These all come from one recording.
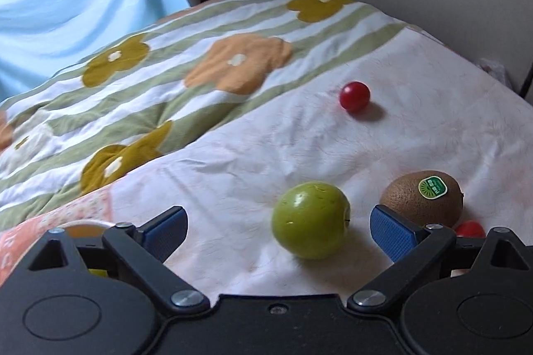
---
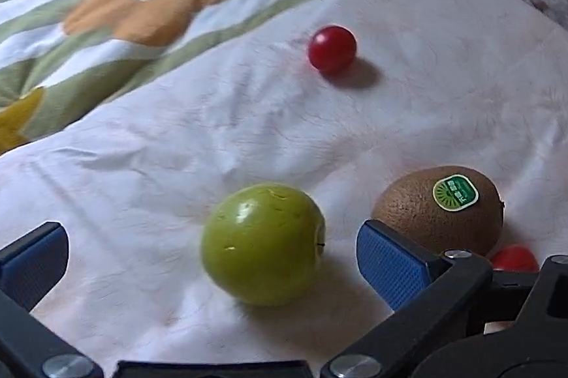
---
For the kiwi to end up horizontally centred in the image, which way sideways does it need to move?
left
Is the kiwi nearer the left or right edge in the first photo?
right
